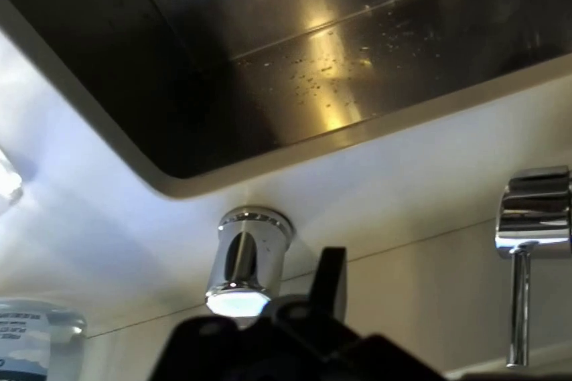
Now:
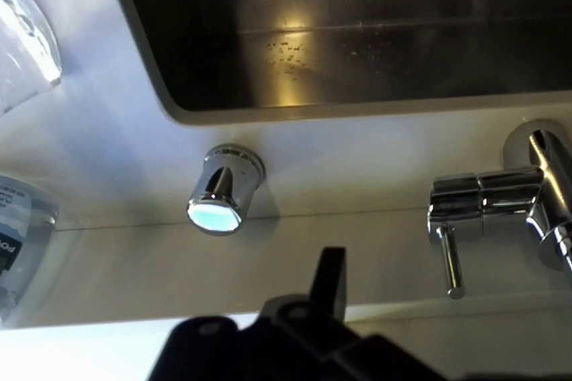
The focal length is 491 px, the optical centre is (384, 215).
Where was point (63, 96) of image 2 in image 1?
[37, 204]
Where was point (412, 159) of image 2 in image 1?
[470, 166]
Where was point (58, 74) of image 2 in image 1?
[18, 183]
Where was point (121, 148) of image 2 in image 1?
[123, 242]
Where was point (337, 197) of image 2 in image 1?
[387, 233]
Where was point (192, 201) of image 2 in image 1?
[211, 293]
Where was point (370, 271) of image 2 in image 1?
[448, 322]
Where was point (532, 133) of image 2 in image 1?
out of view
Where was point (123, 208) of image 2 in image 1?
[151, 300]
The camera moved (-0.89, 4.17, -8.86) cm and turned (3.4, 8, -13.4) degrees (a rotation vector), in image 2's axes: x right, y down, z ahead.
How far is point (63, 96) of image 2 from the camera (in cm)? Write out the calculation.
Same point in image 1: (37, 204)
Lens distortion: small
Corrected for the turn = (37, 204) rotated by (-3.4, -8, 13.4) degrees = (-65, 135)
Shift in x = -65 − 63 = -128 px
Pixels from centre = -65 − 384 = -449 px
Depth = (focal length × move right − pixels from centre × move ahead) ÷ shift = (491 × (-0.89) − (-449) × (-8.86)) ÷ (-128) = (-436.99 − 3978.14) ÷ (-128) = -4415.13 ÷ (-128) = 34.5 cm
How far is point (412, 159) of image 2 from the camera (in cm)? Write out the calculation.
Same point in image 1: (470, 166)
Lens distortion: small
Corrected for the turn = (470, 166) rotated by (-3.4, -8, 13.4) degrees = (406, 209)
Shift in y = 209 − 159 = 50 px
Pixels from centre = 209 − 215 = -6 px
Depth = (focal length × move down − pixels from centre × move ahead) ÷ shift = (491 × 4.17 − (-6) × (-8.86)) ÷ 50 = (2047.47 − 53.16) ÷ 50 = 1994.31 ÷ 50 = 39.9 cm
